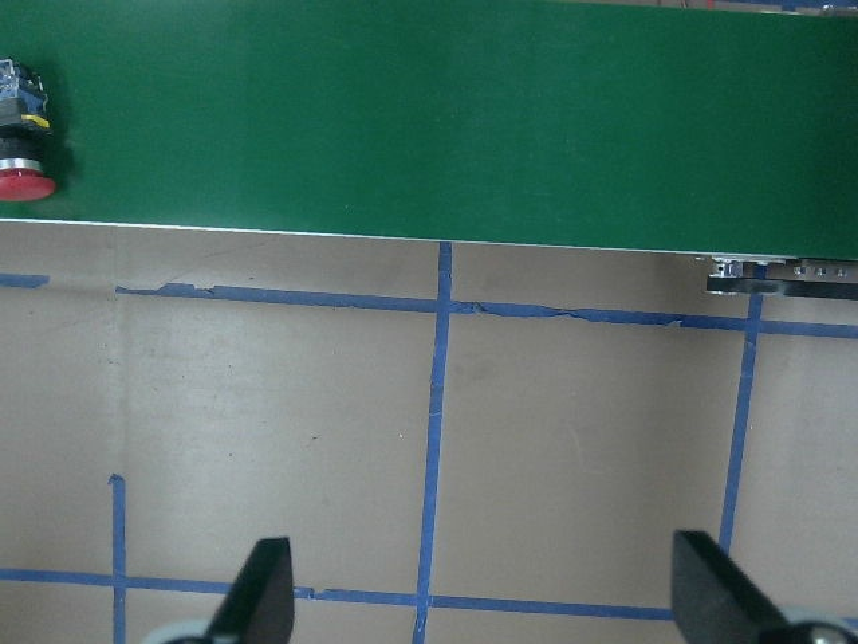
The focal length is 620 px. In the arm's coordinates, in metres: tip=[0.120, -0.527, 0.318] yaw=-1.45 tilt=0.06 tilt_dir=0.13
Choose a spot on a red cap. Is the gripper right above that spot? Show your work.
Red cap: at (22, 184)
Spot straight below the gripper: (449, 374)
Gap right in the picture ≈ -0.256 m
Gap up in the picture ≈ 0.136 m
Picture right, in the arm's axes = (cos(yaw), sin(yaw)) = (cos(-1.45), sin(-1.45)) = (0.121, -0.993)
Picture up, in the arm's axes = (-sin(yaw), cos(yaw)) = (0.993, 0.121)
Move = gap right × picture right + gap up × picture up = -0.256 × (0.121, -0.993) + 0.136 × (0.993, 0.121) = (0.104, 0.271) m
Goal = tip + move = (0.120, -0.527) + (0.104, 0.271) = (0.224, -0.256) m
Distance to move = √(0.104² + 0.271²) = 0.290 m
Lined up (within 0.02 m)? 0.290 ≥ 0.02, so no
